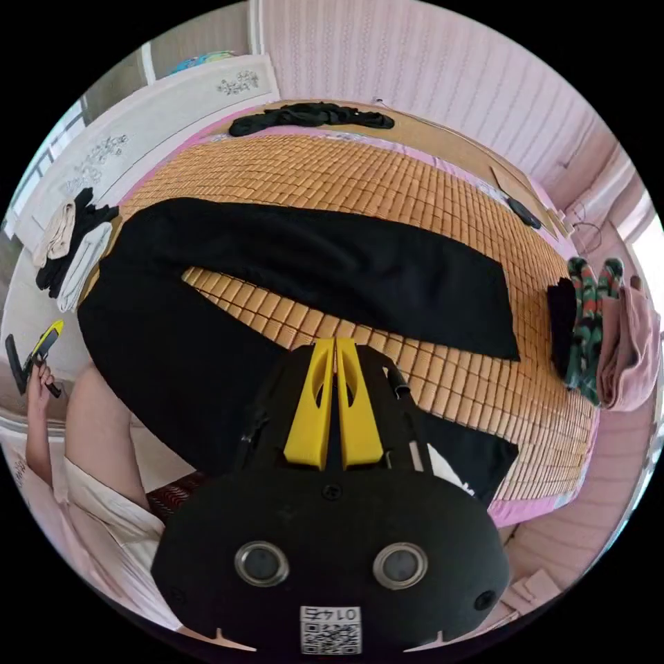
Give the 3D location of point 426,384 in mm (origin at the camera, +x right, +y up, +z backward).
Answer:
(133, -63, -249)

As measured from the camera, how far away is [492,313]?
0.896 ft

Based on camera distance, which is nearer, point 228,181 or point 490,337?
point 490,337

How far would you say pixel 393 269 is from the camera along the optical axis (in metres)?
0.282

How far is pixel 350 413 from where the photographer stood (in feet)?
0.237

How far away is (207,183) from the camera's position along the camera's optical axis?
15.04 inches

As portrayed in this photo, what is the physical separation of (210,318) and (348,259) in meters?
0.231

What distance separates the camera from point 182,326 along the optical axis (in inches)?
10.38

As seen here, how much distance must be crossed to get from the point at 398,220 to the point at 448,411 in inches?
13.77

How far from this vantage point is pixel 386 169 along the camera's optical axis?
15.49 inches

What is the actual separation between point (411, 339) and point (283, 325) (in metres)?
0.182

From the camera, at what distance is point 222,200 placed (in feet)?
1.151

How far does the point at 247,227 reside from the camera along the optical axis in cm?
28.8

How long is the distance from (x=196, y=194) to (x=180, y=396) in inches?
20.28

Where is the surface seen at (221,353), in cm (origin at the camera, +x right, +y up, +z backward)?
(-15.5, -2.2, -25.4)

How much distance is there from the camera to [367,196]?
0.350 metres

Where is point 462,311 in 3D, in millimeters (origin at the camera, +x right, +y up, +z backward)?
(212, 43, -271)

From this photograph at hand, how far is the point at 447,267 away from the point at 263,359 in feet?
1.097

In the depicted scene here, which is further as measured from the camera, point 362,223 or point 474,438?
point 362,223

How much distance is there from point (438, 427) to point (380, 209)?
0.403 meters

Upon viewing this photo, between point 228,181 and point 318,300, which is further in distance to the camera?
point 228,181
